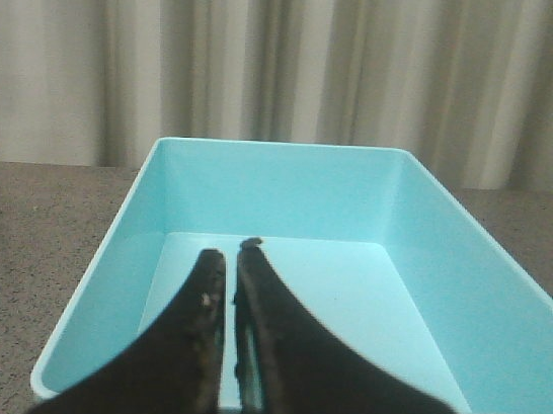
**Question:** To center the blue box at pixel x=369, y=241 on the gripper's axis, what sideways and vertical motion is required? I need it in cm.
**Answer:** right: 14 centimetres, down: 17 centimetres

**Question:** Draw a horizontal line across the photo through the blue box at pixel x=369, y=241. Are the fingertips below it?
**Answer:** yes

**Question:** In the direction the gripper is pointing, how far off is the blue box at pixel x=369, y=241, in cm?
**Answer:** 34 centimetres

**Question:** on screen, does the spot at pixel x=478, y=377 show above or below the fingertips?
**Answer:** below

